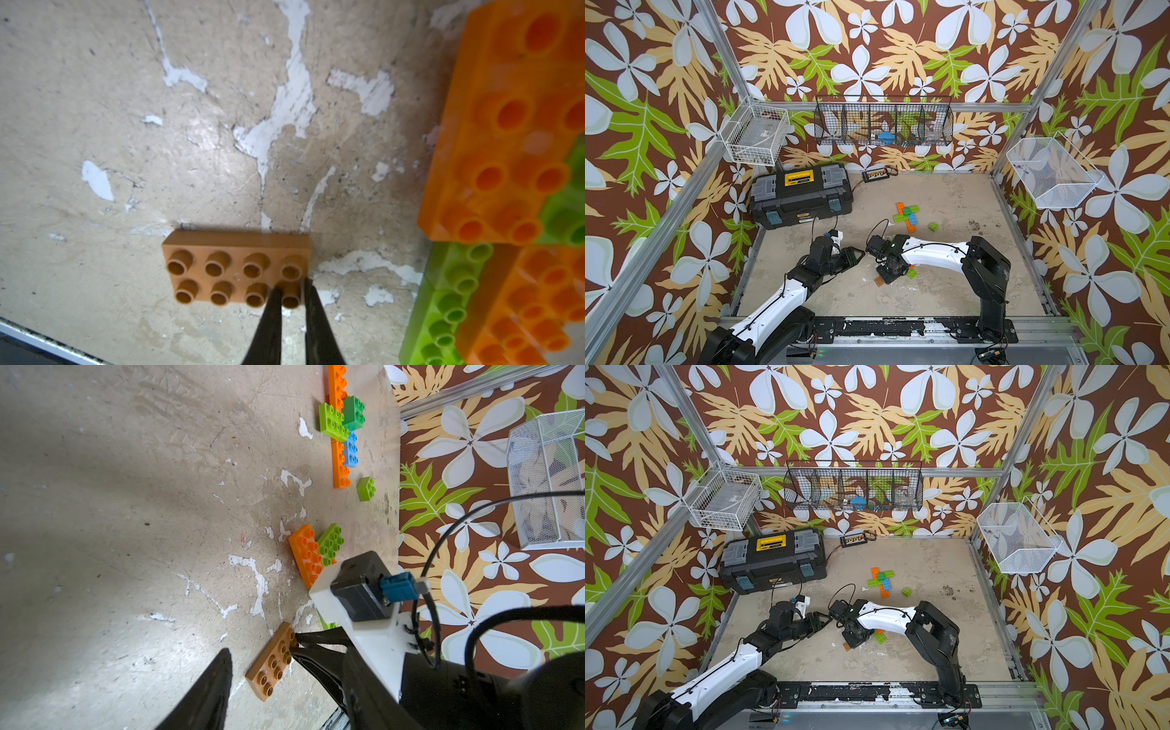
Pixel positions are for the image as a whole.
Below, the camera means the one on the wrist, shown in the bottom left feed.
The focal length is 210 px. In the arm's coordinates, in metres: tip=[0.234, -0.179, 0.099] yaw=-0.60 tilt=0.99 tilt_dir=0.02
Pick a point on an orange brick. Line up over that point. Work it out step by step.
Orange brick: pixel (305, 554)
Spot straight below the gripper: (196, 621)
Error right in the picture ~ 0.107 m
Error up in the picture ~ 0.045 m
Picture right, in the arm's axes = (cos(yaw), sin(yaw)) = (cos(-0.60), sin(-0.60)) = (0.825, -0.565)
Picture up, in the arm's axes = (-sin(yaw), cos(yaw)) = (0.565, 0.825)
Move = error right * picture right + error up * picture up = 0.107 * (0.825, -0.565) + 0.045 * (0.565, 0.825) = (0.114, -0.023) m
New position = tip + move = (0.234, -0.179) + (0.114, -0.023) = (0.348, -0.202) m
Length of the move = sqrt(0.114**2 + (-0.023)**2) = 0.116 m
Lined up already (within 0.02 m)? 0.116 >= 0.02, so no
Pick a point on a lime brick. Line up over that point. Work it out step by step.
Lime brick: pixel (330, 541)
Spot straight below the gripper: (196, 621)
Error right in the picture ~ 0.162 m
Error up in the picture ~ 0.060 m
Picture right, in the arm's axes = (cos(yaw), sin(yaw)) = (cos(-0.60), sin(-0.60)) = (0.825, -0.565)
Picture up, in the arm's axes = (-sin(yaw), cos(yaw)) = (0.565, 0.825)
Move = error right * picture right + error up * picture up = 0.162 * (0.825, -0.565) + 0.060 * (0.565, 0.825) = (0.168, -0.042) m
New position = tip + move = (0.234, -0.179) + (0.168, -0.042) = (0.402, -0.221) m
Length of the move = sqrt(0.168**2 + (-0.042)**2) = 0.173 m
Lined up already (within 0.02 m)? 0.173 >= 0.02, so no
